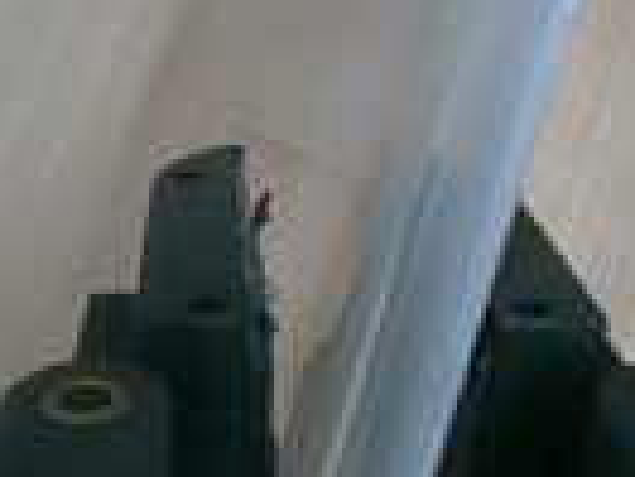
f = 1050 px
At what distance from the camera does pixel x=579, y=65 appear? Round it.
19 centimetres

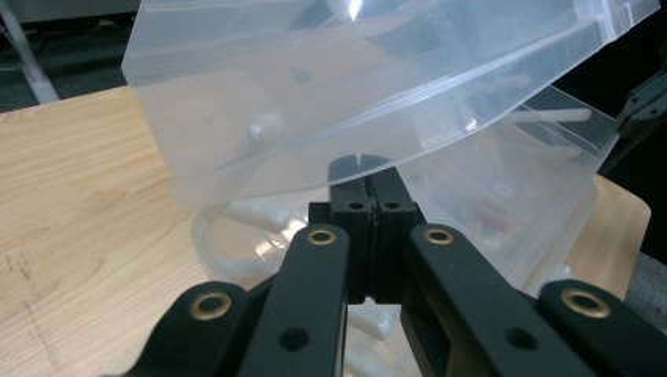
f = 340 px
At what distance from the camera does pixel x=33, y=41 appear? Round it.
159 centimetres

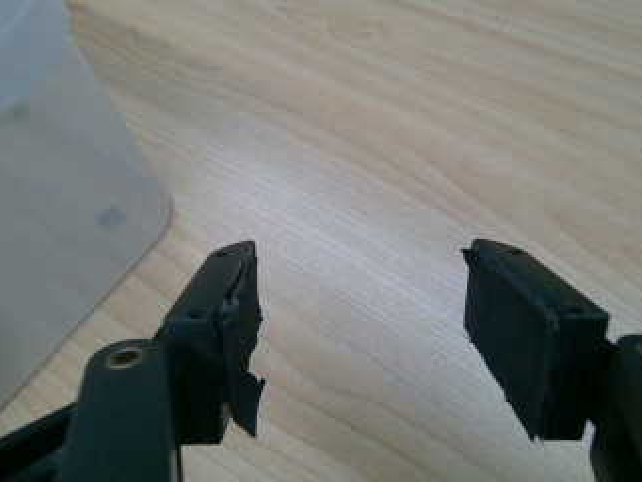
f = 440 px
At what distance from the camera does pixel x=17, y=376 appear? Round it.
16 centimetres

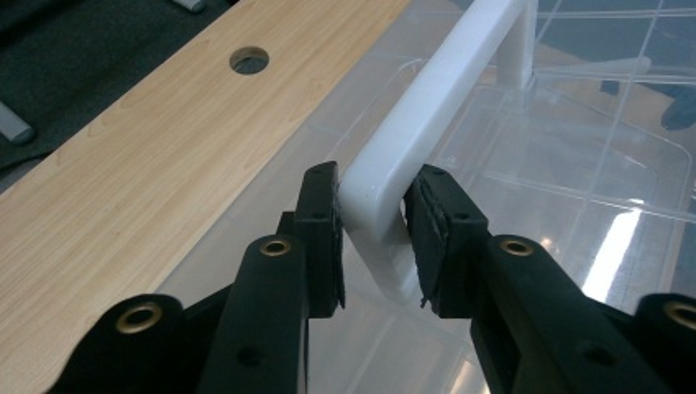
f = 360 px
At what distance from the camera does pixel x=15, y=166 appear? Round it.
110 centimetres

